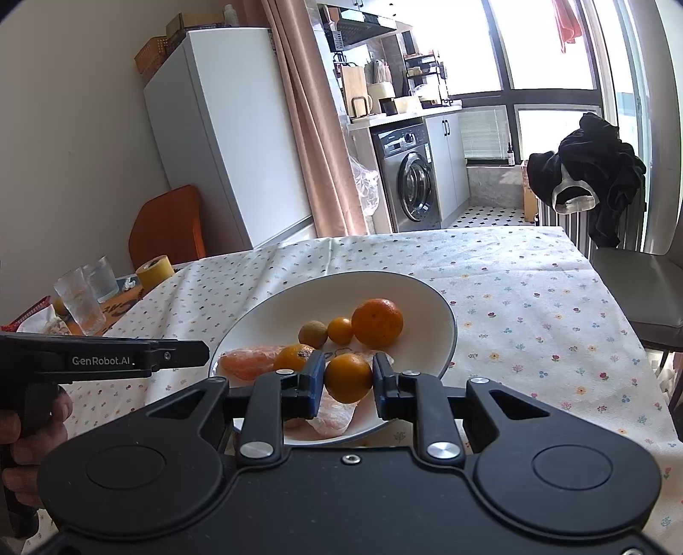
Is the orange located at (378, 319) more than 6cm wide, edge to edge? No.
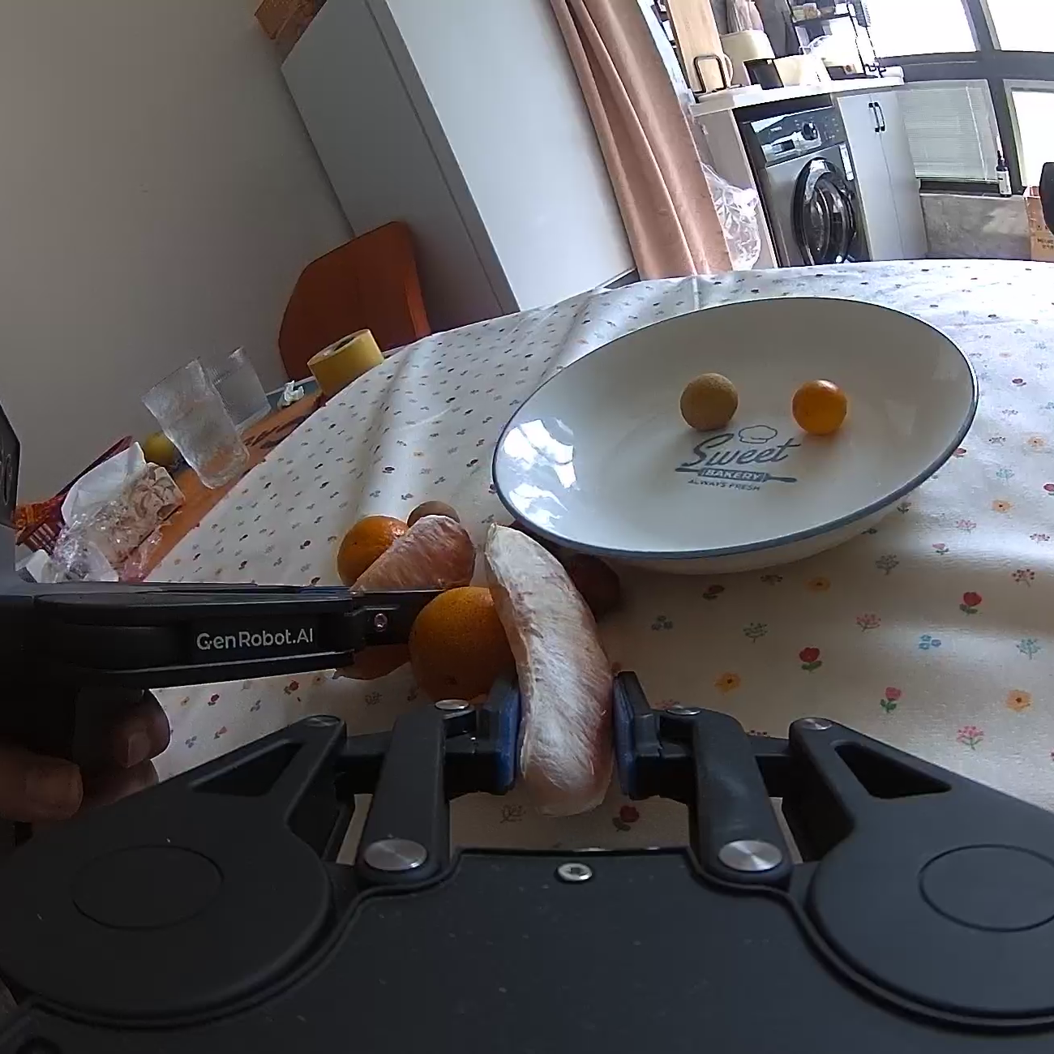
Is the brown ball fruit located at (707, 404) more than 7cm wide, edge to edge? No.
